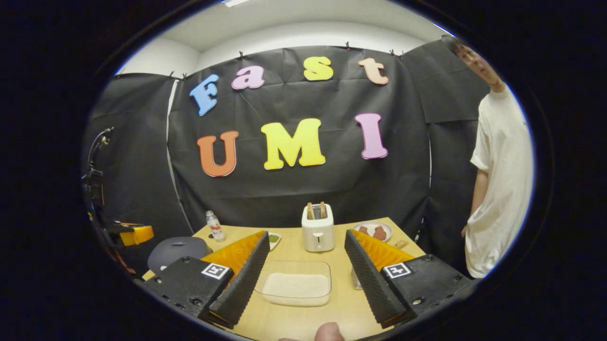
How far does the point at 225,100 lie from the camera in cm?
79.5

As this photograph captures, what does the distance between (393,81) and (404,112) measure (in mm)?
294

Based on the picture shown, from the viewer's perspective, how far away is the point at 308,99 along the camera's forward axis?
2.712 feet

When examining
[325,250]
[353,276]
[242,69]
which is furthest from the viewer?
[242,69]

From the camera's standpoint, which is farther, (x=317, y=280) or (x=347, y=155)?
(x=347, y=155)

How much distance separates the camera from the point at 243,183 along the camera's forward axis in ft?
2.86

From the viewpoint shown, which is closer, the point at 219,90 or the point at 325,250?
the point at 325,250

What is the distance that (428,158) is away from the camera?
2.649ft

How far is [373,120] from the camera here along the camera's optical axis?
2.683 feet

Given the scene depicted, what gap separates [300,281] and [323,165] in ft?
2.22

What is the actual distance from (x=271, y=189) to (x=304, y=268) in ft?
1.81

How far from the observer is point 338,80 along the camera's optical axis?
2.636ft

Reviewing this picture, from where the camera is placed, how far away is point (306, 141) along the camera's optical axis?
86.1 centimetres

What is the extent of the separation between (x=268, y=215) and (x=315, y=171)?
41.6 centimetres

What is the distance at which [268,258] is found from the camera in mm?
531

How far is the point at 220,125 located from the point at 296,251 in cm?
92.4

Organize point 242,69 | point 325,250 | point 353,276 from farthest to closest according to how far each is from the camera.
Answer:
point 242,69 > point 325,250 > point 353,276

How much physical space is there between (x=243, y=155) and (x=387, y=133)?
0.90 metres

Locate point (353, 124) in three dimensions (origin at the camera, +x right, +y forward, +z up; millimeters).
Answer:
(289, 836, 336)

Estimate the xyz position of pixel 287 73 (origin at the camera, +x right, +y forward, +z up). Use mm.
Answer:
(-116, 796, 758)

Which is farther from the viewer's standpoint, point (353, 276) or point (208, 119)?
point (208, 119)

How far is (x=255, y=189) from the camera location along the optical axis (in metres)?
0.88

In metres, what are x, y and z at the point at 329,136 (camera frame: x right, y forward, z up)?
(0.140, 0.851, 0.248)
